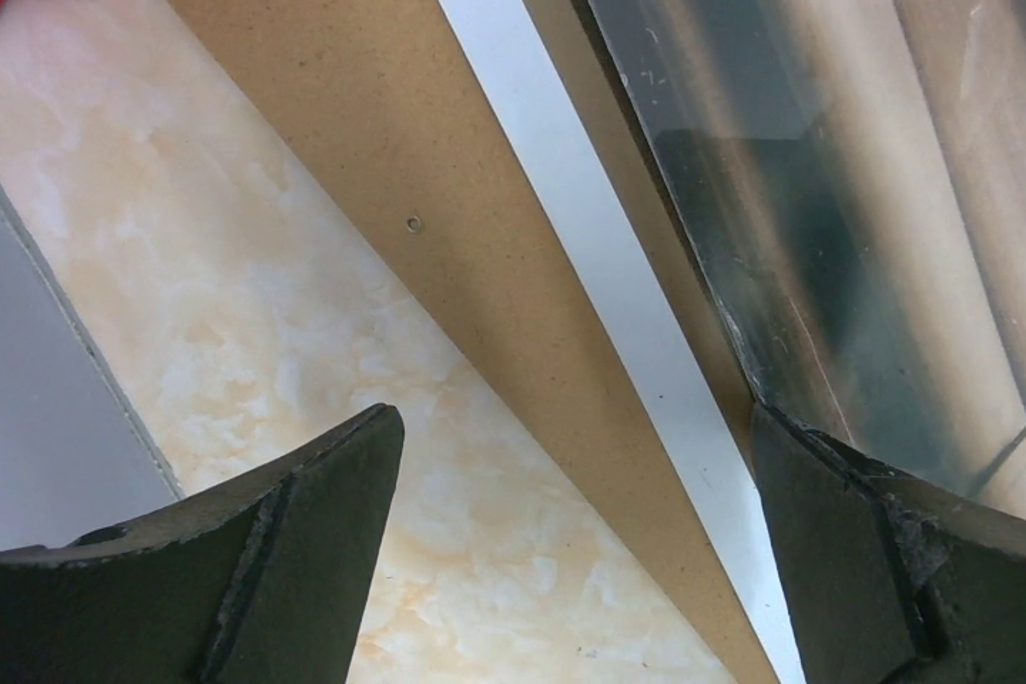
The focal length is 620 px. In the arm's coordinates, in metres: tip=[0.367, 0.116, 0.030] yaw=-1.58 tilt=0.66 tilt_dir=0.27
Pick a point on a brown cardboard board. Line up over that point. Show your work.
Brown cardboard board: pixel (349, 70)
Going straight down, the gripper lands at: (584, 408)
Offset right in the picture ≈ -0.057 m
Offset up in the picture ≈ 0.081 m
Picture right, in the arm's axes = (cos(yaw), sin(yaw)) = (cos(-1.58), sin(-1.58)) = (-0.009, -1.000)
Picture up, in the arm's axes = (-sin(yaw), cos(yaw)) = (1.000, -0.009)
Move = offset right × picture right + offset up × picture up = -0.057 × (-0.009, -1.000) + 0.081 × (1.000, -0.009) = (0.082, 0.056) m
Goal = tip + move = (0.367, 0.116) + (0.082, 0.056) = (0.449, 0.172) m
Distance to move = √(0.082² + 0.056²) = 0.099 m
Lined up before the move (within 0.02 m)? 0.099 ≥ 0.02, so no
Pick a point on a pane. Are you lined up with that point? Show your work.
Pane: pixel (911, 146)
Going straight down, the gripper lands at: (584, 408)
Offset right in the picture ≈ 0.069 m
Offset up in the picture ≈ 0.064 m
Picture right, in the arm's axes = (cos(yaw), sin(yaw)) = (cos(-1.58), sin(-1.58)) = (-0.009, -1.000)
Picture up, in the arm's axes = (-sin(yaw), cos(yaw)) = (1.000, -0.009)
Move = offset right × picture right + offset up × picture up = 0.069 × (-0.009, -1.000) + 0.064 × (1.000, -0.009) = (0.063, -0.070) m
Goal = tip + move = (0.367, 0.116) + (0.063, -0.070) = (0.430, 0.046) m
Distance to move = √(0.063² + (-0.070)²) = 0.094 m
Lined up (within 0.02 m)? 0.094 ≥ 0.02, so no
